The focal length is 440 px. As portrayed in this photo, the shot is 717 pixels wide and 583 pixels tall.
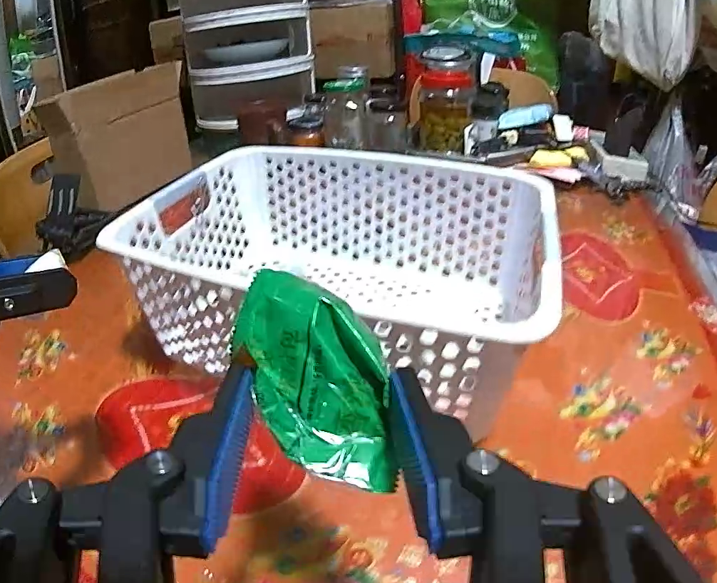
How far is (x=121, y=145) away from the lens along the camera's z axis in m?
0.561

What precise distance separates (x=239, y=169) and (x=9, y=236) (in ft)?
1.633

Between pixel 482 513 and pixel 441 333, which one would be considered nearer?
pixel 482 513

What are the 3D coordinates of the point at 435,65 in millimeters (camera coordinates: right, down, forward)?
(134, -370, 651)

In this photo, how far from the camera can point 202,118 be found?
0.748m

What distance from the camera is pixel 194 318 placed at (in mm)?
274

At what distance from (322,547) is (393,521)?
0.150ft

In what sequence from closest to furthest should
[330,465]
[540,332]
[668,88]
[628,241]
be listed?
1. [330,465]
2. [540,332]
3. [628,241]
4. [668,88]

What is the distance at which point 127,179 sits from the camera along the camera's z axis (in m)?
0.592

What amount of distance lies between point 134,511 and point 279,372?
2.66 inches

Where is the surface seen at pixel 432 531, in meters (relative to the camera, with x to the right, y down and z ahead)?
(0.014, 0.042, 0.068)

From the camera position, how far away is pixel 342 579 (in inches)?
8.35

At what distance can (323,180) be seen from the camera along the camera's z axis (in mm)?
413

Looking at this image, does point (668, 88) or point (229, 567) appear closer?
point (229, 567)

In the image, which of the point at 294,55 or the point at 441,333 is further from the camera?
the point at 294,55

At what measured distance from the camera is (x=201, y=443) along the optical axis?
3.27 inches

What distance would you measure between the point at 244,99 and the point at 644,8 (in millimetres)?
801

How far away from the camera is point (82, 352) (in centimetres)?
35.6

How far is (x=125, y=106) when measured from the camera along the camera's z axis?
546 mm

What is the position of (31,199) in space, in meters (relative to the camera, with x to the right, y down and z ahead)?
(-0.603, -0.164, 0.631)

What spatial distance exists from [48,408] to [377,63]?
106.6cm

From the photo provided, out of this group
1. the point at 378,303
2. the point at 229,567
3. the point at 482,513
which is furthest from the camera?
the point at 378,303

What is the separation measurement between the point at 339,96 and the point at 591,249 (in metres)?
0.408
